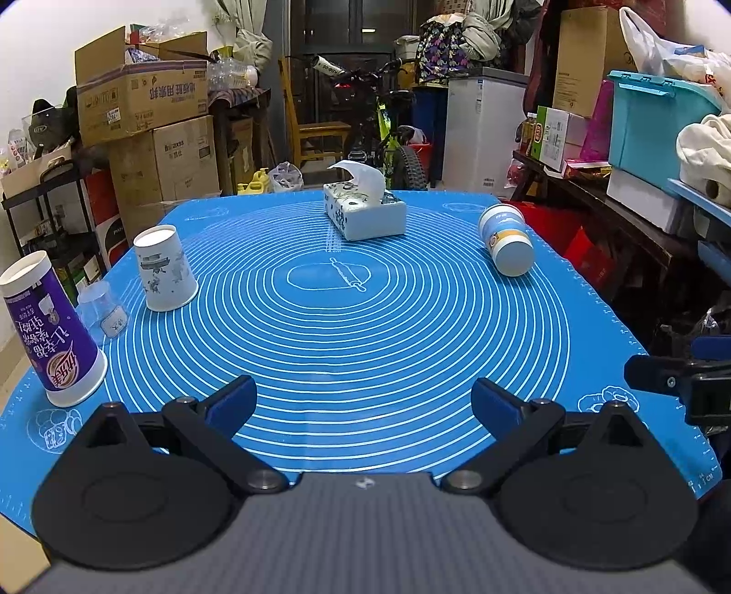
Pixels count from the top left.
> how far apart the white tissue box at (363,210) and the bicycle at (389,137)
89.8 centimetres
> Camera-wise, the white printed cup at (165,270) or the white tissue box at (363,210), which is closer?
the white printed cup
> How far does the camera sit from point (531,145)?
109.3 centimetres
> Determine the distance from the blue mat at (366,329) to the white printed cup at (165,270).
21.4 centimetres
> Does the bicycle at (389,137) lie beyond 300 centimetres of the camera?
no
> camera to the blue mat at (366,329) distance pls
30.9 centimetres
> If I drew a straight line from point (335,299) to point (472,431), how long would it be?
19.1 centimetres
